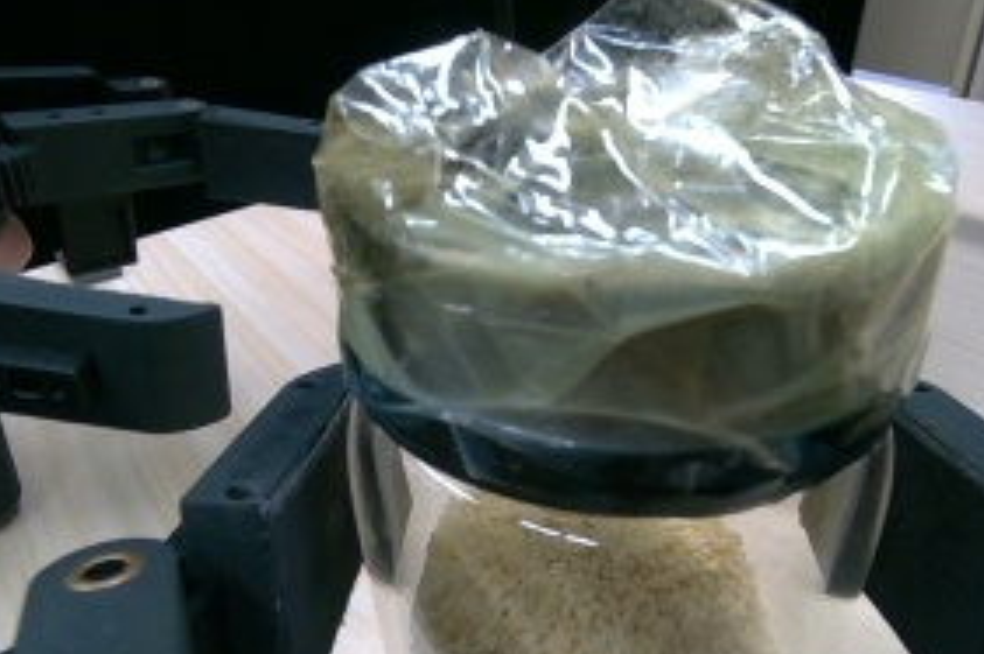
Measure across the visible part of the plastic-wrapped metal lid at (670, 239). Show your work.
True size ≈ 4.0 cm
Opposite edges: (339, 313), (955, 177)
Apparent size = sqrt((955 - 339)^2 + (313 - 177)^2) = 631 px
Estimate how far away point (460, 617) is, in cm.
6.1
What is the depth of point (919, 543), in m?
0.08
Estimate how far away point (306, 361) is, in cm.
28.2
